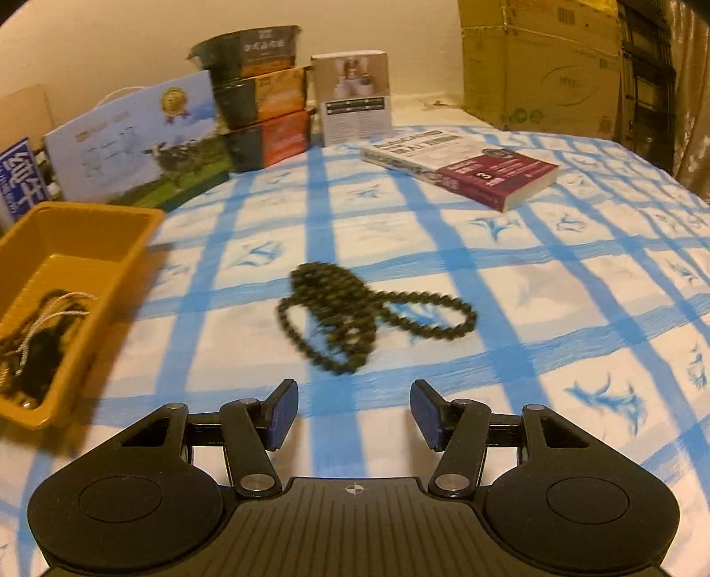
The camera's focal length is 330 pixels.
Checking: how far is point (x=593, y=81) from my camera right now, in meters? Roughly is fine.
The depth is 0.53 meters.
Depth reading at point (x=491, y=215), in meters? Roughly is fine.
About 0.34 meters from the camera.
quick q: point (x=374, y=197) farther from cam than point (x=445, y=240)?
Yes.
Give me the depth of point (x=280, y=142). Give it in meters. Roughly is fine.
I'd estimate 0.53 meters.
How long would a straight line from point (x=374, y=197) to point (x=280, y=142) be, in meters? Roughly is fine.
Close to 0.27 meters.
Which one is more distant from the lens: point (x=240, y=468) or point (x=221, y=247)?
Looks like point (x=221, y=247).
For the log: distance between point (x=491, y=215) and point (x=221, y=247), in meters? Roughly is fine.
0.30 meters or so.
